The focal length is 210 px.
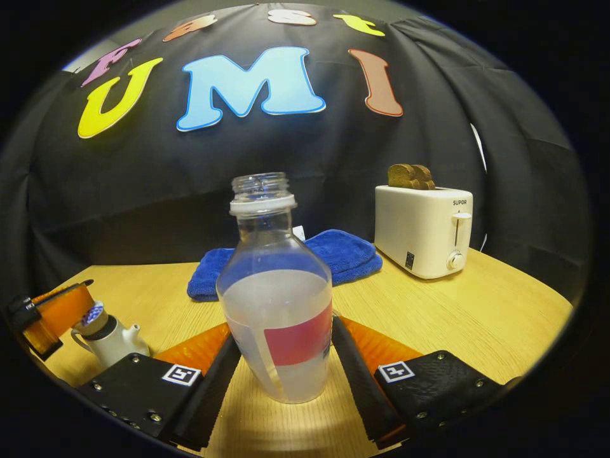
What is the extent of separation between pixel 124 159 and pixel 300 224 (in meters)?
0.51

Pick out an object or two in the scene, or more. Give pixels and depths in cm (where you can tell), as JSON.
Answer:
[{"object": "folded blue cloth", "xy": [341, 254], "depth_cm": 36.8}, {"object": "white toaster", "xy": [424, 229], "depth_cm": 27.5}, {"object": "uncapped bottle", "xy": [276, 299], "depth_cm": 8.1}, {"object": "wooden table", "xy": [469, 305]}, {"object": "white teapot", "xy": [109, 340]}]

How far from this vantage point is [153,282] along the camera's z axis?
332mm

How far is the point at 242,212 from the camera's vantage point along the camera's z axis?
0.09m

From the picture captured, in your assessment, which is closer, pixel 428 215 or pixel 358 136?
pixel 428 215

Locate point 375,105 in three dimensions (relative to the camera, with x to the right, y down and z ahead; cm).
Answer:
(20.9, -39.0, 44.0)

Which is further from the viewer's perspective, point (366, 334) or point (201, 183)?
point (201, 183)

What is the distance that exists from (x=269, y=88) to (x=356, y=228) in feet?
1.51

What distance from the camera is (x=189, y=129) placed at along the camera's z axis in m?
0.35

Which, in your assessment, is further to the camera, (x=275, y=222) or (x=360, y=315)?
(x=360, y=315)

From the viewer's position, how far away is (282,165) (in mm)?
425

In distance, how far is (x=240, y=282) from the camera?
0.275 ft

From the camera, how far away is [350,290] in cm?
30.5

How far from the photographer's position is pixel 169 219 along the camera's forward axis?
1.311 ft

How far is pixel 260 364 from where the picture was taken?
0.295ft

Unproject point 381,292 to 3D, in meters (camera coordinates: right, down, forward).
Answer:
(0.123, 0.112, 0.286)

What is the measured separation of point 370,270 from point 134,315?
423 mm

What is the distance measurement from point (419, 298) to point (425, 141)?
53.7 centimetres
